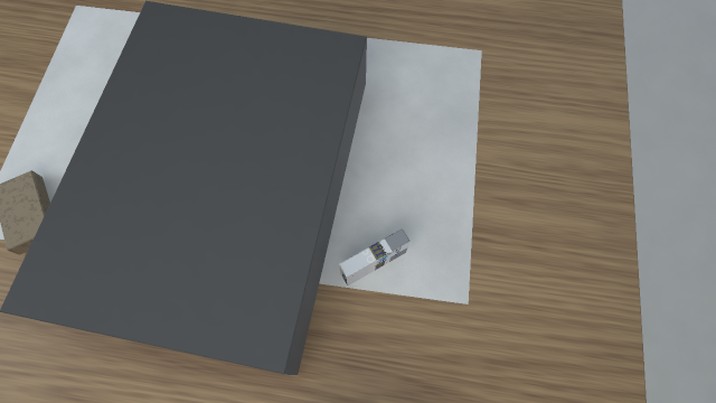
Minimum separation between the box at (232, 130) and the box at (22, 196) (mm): 29
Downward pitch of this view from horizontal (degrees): 69
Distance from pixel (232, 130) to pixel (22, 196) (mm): 189
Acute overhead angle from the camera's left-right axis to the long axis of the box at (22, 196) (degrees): 62
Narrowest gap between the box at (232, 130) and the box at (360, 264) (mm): 15
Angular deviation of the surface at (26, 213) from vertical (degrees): 90
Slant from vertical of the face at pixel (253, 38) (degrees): 90
